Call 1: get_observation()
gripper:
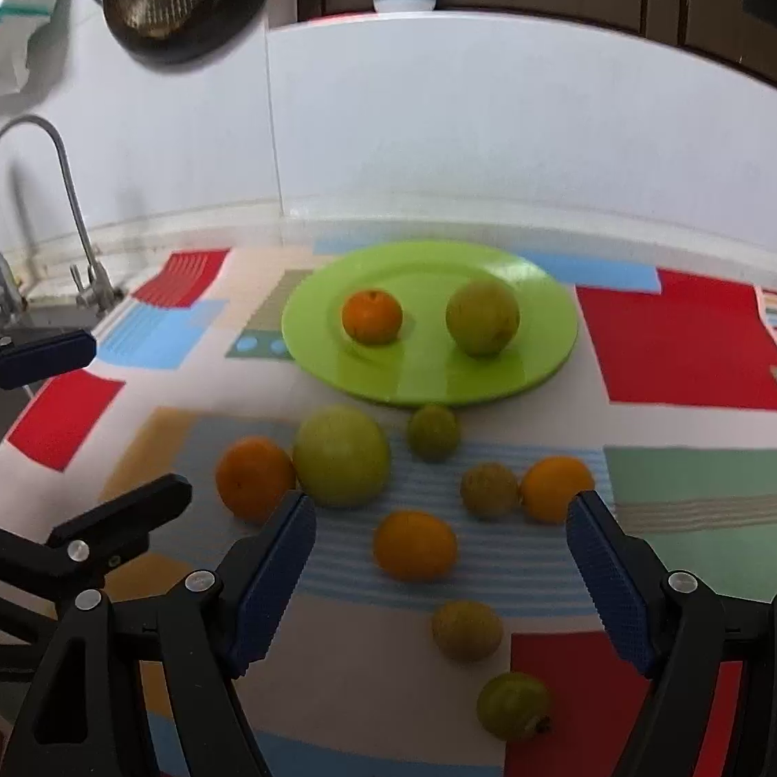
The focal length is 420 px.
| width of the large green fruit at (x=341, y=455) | 0.047 m |
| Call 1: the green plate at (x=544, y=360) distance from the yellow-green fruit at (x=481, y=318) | 0.048 m |
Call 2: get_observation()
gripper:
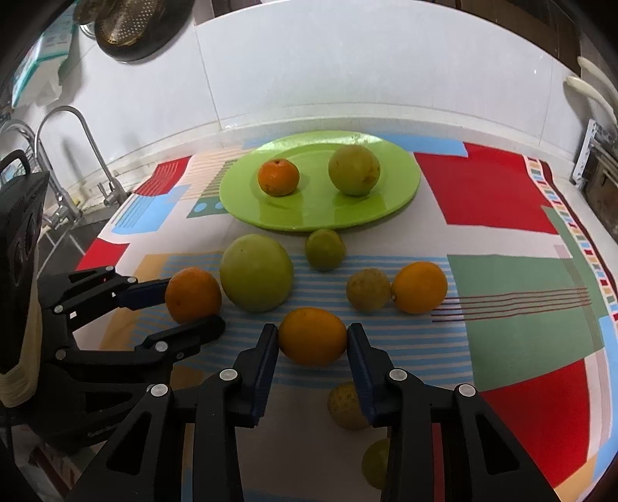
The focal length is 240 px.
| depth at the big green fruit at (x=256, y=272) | 0.134 m |
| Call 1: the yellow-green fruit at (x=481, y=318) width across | 0.052 m |
